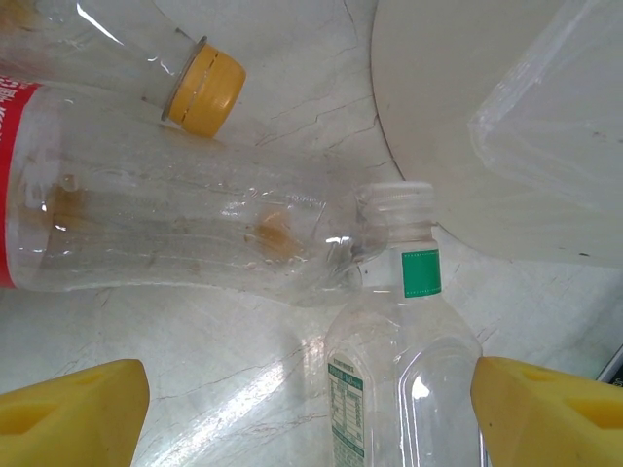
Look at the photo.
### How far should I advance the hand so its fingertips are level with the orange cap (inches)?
~2.6 in

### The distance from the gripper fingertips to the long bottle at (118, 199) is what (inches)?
~2.9 in

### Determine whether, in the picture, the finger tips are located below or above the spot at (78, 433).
above

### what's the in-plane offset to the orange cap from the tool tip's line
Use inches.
left: 1.3 in; up: 2.4 in

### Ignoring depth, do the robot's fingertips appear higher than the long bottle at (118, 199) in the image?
no

